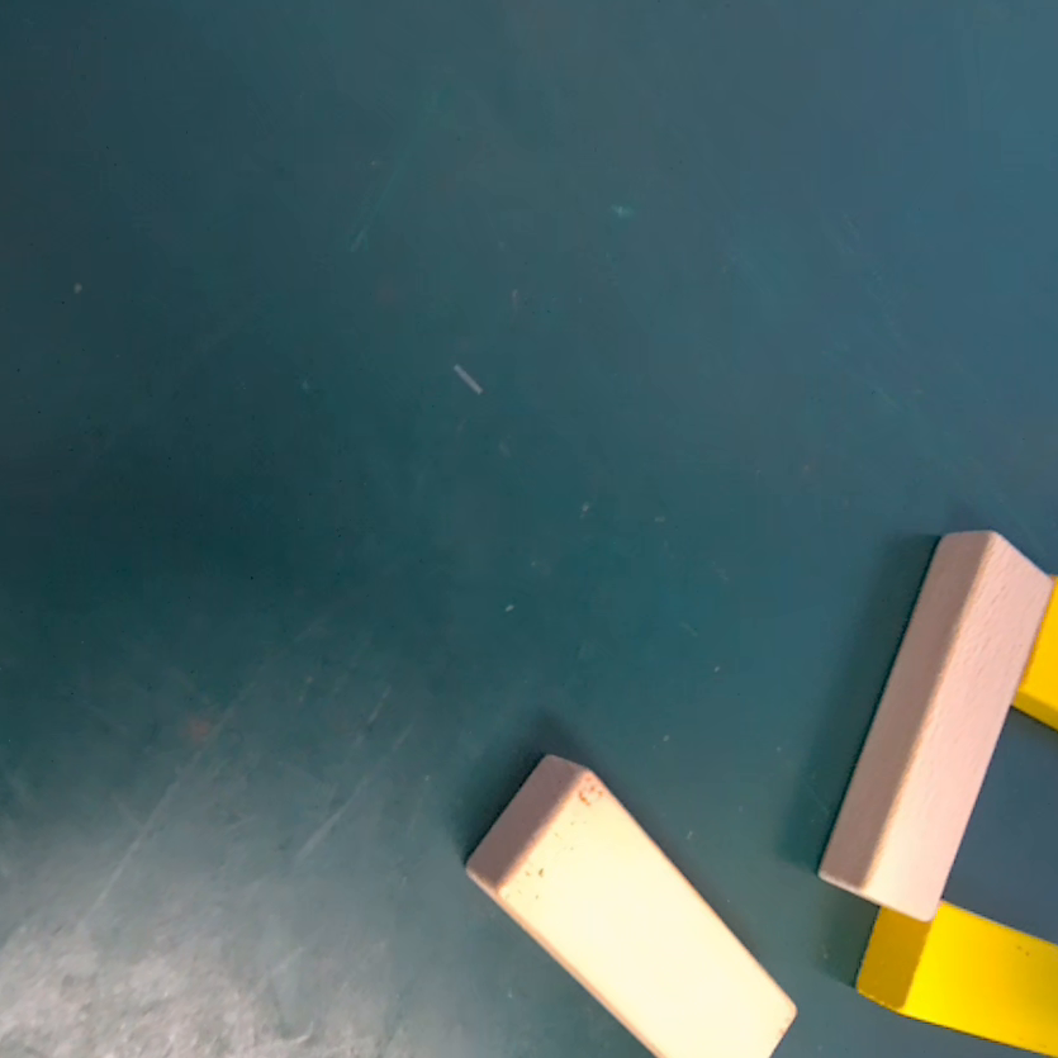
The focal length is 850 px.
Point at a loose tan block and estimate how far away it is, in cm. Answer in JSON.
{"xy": [631, 931], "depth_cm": 17.2}
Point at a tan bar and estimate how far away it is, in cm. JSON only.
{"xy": [930, 724], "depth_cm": 20.0}
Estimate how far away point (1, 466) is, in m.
0.12
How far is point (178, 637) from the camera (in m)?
0.14
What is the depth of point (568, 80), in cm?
15.4
